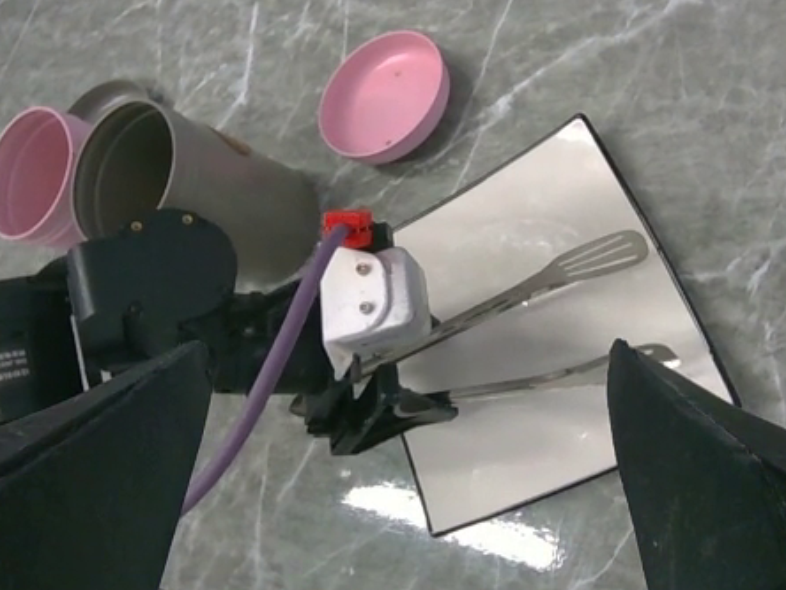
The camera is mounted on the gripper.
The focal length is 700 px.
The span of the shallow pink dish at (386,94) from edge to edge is 112 mm.
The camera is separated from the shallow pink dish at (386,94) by 564 mm.
